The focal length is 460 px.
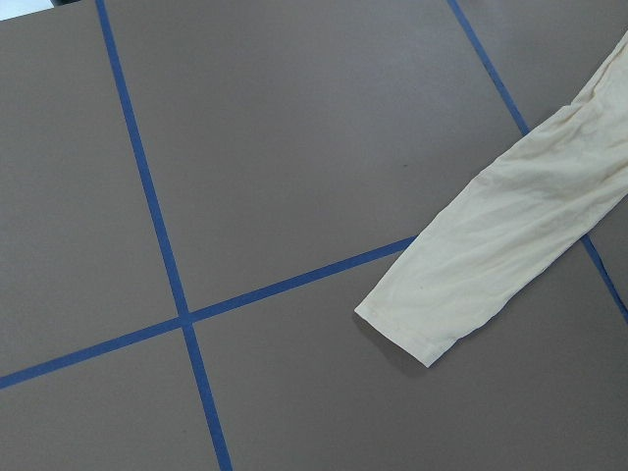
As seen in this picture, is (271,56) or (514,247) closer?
(514,247)

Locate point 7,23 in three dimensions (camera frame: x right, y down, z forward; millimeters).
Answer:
(-355, -249, 522)

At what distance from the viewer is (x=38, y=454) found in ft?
1.273

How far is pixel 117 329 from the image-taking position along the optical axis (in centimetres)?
42.2

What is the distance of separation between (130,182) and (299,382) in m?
0.262

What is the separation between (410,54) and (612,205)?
27.3 centimetres

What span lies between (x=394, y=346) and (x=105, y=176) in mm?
336

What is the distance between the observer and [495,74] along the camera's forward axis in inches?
20.59

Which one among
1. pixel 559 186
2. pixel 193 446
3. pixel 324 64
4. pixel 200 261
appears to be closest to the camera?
pixel 193 446

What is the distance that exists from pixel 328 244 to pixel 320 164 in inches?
3.50

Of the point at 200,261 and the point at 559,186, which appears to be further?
the point at 559,186

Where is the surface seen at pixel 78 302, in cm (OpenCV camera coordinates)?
(-22.1, 6.1, 42.8)

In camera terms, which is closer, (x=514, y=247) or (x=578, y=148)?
(x=514, y=247)

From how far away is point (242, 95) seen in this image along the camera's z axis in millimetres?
503

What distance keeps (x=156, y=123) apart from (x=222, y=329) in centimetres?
23.3

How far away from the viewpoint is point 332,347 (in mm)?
424

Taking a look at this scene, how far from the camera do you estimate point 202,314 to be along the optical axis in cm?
42.9

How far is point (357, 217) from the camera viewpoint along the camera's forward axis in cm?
46.4

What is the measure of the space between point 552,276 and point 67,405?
1.541 feet

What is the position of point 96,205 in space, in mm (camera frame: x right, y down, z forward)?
(-219, -33, 459)

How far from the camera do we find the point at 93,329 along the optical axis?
0.422 metres

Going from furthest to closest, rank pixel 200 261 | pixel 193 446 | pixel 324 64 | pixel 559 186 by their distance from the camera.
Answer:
pixel 324 64 > pixel 559 186 > pixel 200 261 > pixel 193 446

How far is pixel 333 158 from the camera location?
0.483m
